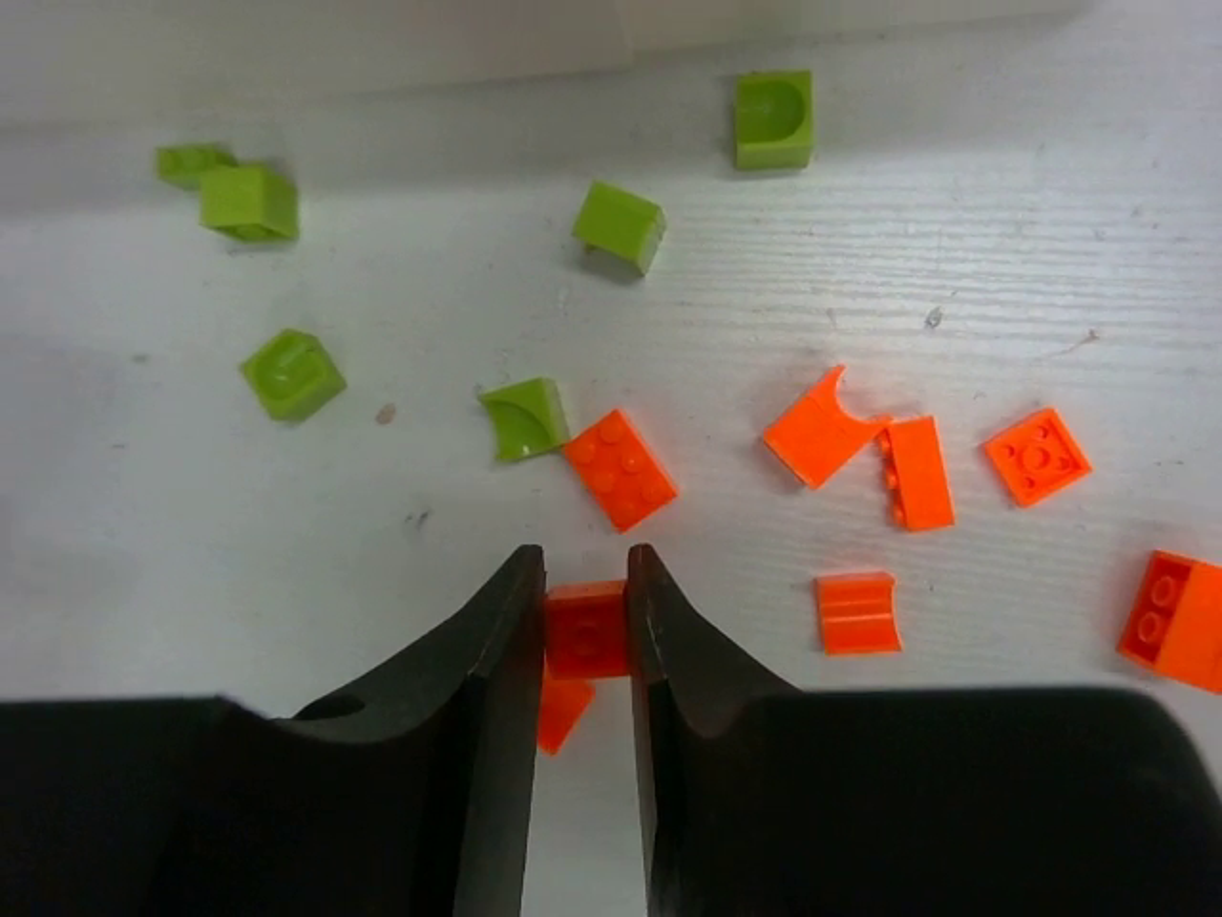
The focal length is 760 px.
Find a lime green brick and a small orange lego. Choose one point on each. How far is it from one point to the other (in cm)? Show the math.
Lime green brick: at (291, 373), depth ≈ 17.9 cm
Small orange lego: at (1037, 459), depth ≈ 16.0 cm
Gap across the image ≈ 16.9 cm
Depth gap = 17.9 - 16.0 = 1.9 cm
Straight-line distance = sqrt(gap across the image^2 + depth gap^2) = sqrt(16.9^2 + 1.9^2) = 17.0 cm
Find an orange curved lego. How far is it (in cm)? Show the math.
Position in the image: (816, 438)
Edges: (800, 400), (851, 457)
Apparent size = sqrt((851 - 800)^2 + (457 - 400)^2) = 76 px
Actual size ≈ 1.6 cm
Depth = focal length * actual size / apparent size = 760 * 1.6 / 76 = 16.0 cm
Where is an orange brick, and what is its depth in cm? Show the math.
Position in the image: (608, 457)
Edges: (590, 429), (650, 513)
Apparent size = sqrt((650 - 590)^2 + (513 - 429)^2) = 103 px
Actual size ≈ 2.3 cm
Depth = focal length * actual size / apparent size = 760 * 2.3 / 103 = 17.0 cm
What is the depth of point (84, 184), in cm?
19.6
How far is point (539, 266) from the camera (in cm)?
17.8
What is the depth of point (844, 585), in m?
0.165
